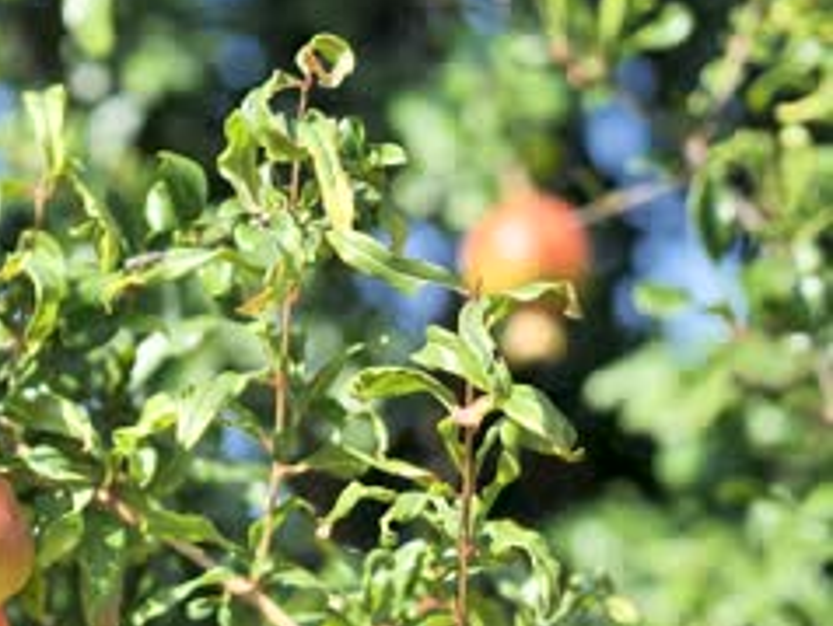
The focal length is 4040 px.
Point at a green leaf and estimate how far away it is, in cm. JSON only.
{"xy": [386, 260], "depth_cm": 154.9}
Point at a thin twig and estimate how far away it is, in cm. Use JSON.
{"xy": [281, 368], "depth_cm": 166.1}
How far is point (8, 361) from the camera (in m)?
1.726
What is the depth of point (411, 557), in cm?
171.2
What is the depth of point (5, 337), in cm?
169.6
